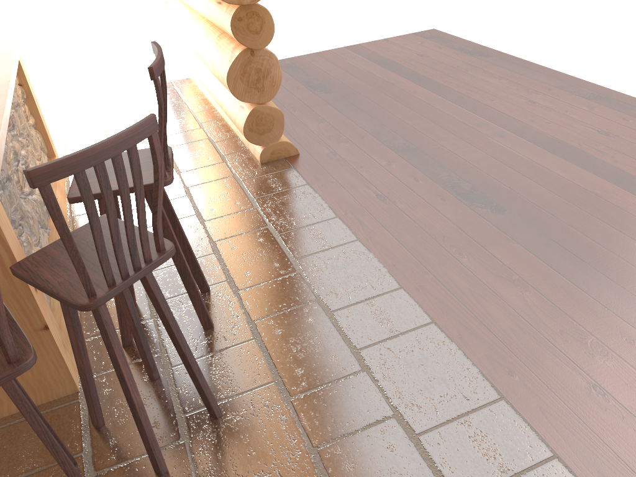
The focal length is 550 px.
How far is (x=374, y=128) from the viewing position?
15.4ft

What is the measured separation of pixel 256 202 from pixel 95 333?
4.67ft

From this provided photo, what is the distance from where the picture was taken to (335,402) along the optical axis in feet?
7.63

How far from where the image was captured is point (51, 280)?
1.75 metres

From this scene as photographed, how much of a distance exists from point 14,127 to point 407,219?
237 cm

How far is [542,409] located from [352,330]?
902 mm

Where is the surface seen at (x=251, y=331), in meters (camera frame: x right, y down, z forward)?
(-0.33, 0.46, 2.72)

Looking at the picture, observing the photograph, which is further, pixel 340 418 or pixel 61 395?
pixel 61 395

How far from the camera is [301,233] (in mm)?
3430

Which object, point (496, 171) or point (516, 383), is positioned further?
point (496, 171)

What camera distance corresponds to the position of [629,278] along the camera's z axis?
2822 millimetres

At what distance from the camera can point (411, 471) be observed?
6.66 feet

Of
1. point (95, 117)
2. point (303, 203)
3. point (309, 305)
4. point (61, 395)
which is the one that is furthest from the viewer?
point (95, 117)

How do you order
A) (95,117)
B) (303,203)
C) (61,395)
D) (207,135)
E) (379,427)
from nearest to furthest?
(379,427), (61,395), (303,203), (207,135), (95,117)

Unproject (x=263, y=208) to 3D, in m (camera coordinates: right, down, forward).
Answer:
(-0.37, -0.20, 3.72)

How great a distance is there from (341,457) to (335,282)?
107 centimetres

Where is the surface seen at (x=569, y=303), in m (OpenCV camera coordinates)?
(1.24, 0.32, 2.71)

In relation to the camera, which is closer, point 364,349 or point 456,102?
point 364,349

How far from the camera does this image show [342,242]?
3308 millimetres

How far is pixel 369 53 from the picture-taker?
655cm

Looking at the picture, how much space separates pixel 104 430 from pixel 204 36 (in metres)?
3.29

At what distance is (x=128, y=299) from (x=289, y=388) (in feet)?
2.57

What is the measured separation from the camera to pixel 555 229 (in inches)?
127
